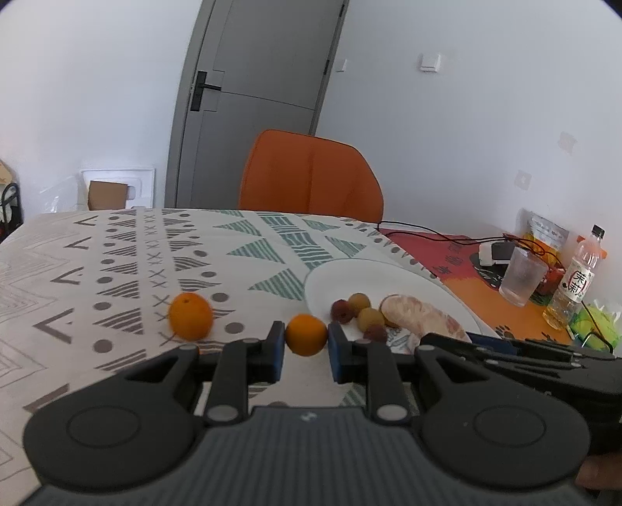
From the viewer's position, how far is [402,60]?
104.9 cm

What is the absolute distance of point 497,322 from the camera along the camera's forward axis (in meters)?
0.387

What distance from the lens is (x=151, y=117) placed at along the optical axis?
128.3 centimetres

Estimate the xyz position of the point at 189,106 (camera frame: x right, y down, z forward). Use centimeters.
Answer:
(-65.5, -84.4, 133.2)

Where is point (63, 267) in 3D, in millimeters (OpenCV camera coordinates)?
(-287, 8, 247)

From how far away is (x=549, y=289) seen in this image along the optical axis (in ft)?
1.788

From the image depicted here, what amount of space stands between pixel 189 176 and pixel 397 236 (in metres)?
1.302

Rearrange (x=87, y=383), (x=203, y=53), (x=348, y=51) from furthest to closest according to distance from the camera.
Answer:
(x=348, y=51)
(x=203, y=53)
(x=87, y=383)

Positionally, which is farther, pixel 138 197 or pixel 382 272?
pixel 138 197

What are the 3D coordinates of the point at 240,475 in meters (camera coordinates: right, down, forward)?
(-0.012, 0.039, 0.040)

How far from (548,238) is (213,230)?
81.5 cm

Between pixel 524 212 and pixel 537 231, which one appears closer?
pixel 537 231

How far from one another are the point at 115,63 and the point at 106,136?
0.430m

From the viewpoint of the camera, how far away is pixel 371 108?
49.73 inches

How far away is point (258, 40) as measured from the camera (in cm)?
131.7

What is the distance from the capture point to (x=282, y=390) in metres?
0.206

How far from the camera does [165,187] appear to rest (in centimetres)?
146.5

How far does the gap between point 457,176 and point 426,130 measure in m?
0.245

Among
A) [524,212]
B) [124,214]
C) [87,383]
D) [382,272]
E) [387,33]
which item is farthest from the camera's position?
[387,33]

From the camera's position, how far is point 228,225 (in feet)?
1.481

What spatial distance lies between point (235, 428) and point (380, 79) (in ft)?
4.965

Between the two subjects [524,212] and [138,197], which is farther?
[138,197]

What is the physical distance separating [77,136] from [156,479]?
1809mm
